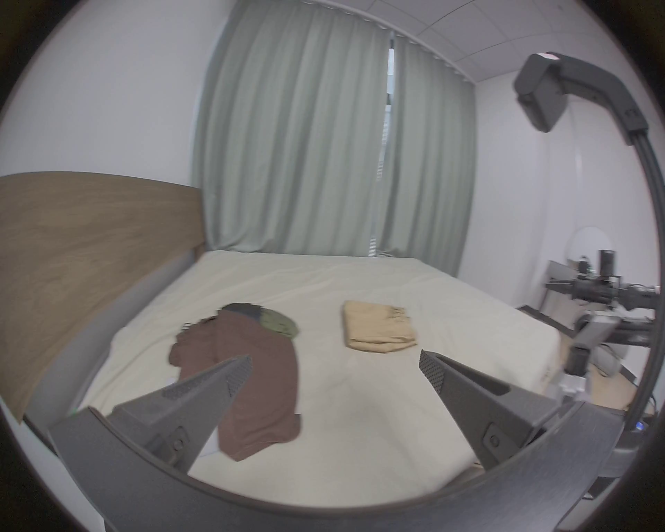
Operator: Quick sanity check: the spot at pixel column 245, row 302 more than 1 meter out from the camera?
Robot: No.
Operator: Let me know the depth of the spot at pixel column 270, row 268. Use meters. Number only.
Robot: 1.052
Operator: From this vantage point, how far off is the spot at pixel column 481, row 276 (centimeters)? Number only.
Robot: 178.7
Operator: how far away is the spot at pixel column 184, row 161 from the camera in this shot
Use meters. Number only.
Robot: 0.865
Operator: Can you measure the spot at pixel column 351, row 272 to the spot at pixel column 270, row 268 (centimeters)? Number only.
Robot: 50.9
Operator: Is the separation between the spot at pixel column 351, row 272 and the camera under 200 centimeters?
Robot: Yes.
